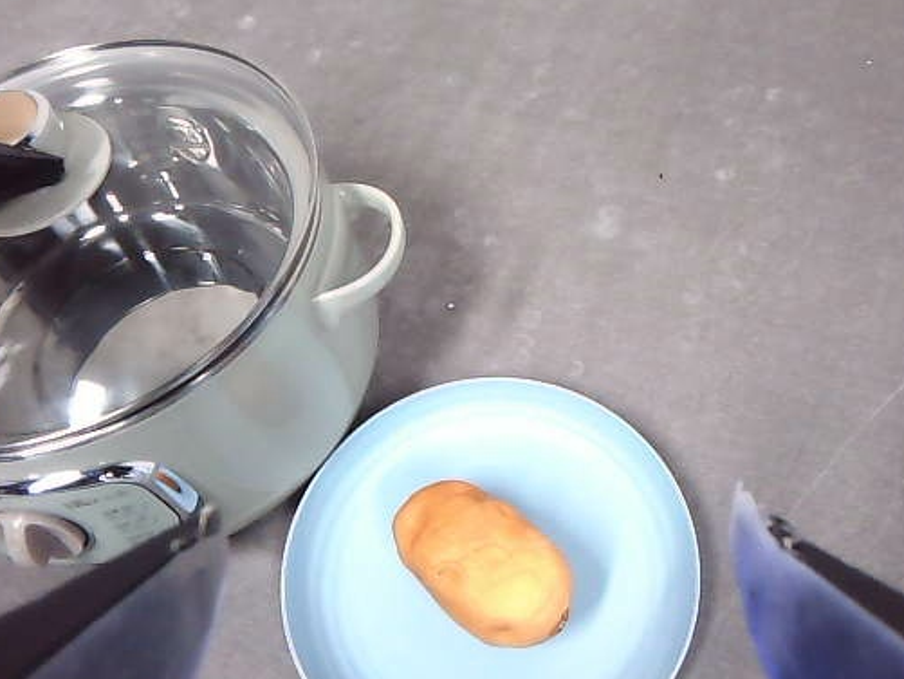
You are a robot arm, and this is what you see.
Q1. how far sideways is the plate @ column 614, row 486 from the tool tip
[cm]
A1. 6.8 centimetres right, more or less.

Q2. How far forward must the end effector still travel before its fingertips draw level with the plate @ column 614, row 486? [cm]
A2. About 25.3 centimetres along the axis.

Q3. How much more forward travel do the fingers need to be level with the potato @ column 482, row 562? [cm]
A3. Close to 18.4 centimetres.

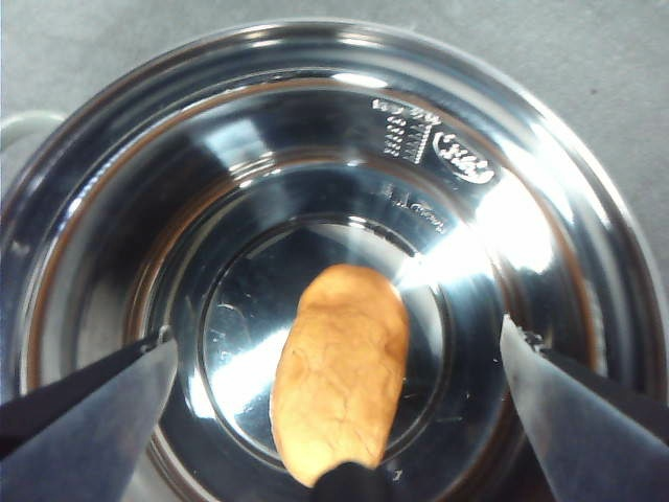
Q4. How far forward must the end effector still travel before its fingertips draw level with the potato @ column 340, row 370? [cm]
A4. About 3.5 centimetres along the axis.

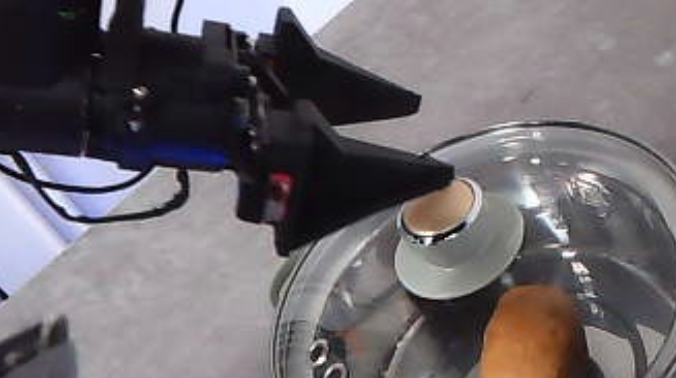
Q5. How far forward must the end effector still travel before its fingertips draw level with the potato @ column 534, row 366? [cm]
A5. About 28.7 centimetres along the axis.

